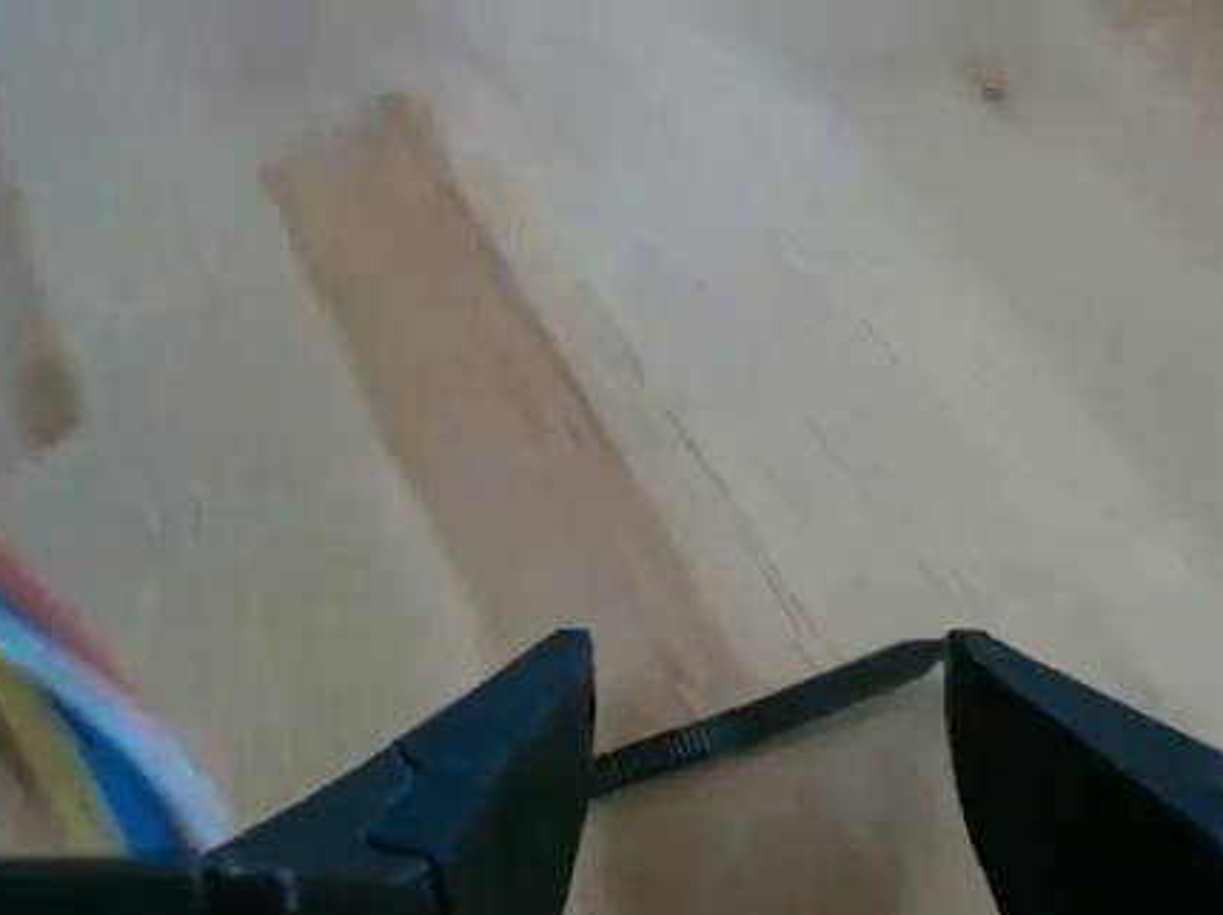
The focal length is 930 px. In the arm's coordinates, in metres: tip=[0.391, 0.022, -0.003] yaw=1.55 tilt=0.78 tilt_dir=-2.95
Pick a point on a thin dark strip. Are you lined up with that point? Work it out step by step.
Thin dark strip: pixel (762, 714)
Where the gripper would land, going straight down: (789, 689)
Gap right in the picture ~ -0.003 m
Gap up in the picture ~ -0.003 m
Picture right, in the arm's axes = (cos(yaw), sin(yaw)) = (cos(1.55), sin(1.55)) = (0.021, 1.000)
Picture up, in the arm's axes = (-sin(yaw), cos(yaw)) = (-1.000, 0.021)
Move = gap right * picture right + gap up * picture up = -0.003 * (0.021, 1.000) + (-0.003) * (-1.000, 0.021) = (0.003, -0.003) m
Target = tip + move = (0.391, 0.022) + (0.003, -0.003) = (0.394, 0.019) m
Length of the move = sqrt(0.003**2 + (-0.003)**2) = 0.004 m
Lined up (within 0.02 m)? 0.004 < 0.02, so yes
